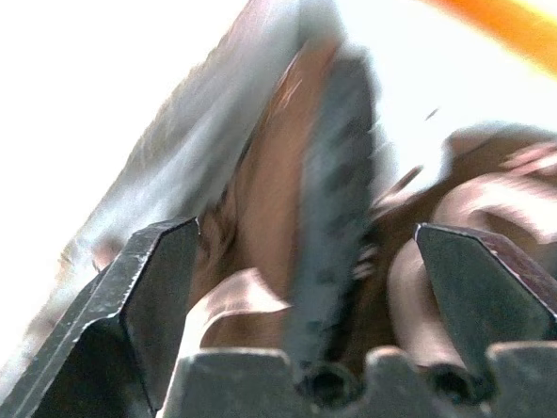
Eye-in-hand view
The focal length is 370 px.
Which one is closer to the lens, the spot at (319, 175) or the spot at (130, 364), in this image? The nearer one is the spot at (130, 364).
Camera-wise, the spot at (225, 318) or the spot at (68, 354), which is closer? The spot at (68, 354) sits closer.
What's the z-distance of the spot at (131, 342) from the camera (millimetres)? Around 62 millimetres.
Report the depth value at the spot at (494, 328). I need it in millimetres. 73 millimetres.
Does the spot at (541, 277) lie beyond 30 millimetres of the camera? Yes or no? yes
